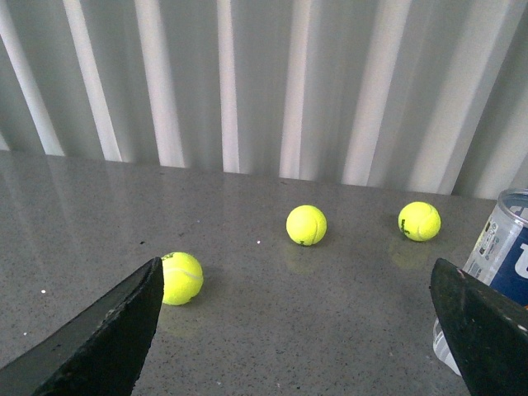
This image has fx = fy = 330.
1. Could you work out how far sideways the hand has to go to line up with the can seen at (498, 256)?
20.6 centimetres to the right
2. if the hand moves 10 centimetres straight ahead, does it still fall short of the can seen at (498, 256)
yes
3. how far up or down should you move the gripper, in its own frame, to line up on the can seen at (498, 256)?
12.2 centimetres down
